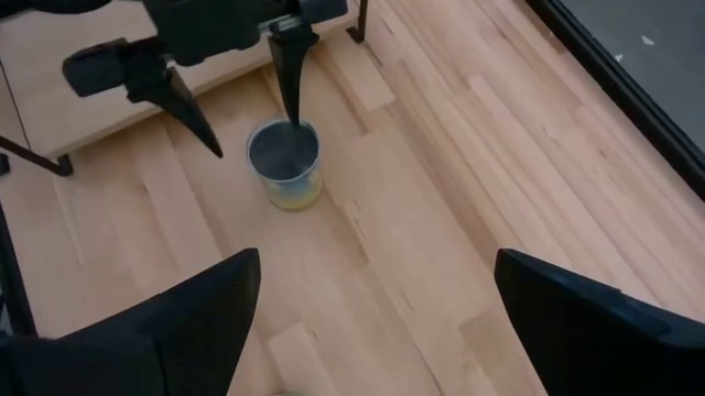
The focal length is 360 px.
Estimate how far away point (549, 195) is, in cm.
42.5
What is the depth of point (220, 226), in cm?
40.2
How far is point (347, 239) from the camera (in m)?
0.401
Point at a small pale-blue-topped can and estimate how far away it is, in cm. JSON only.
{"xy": [282, 143], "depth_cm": 34.5}
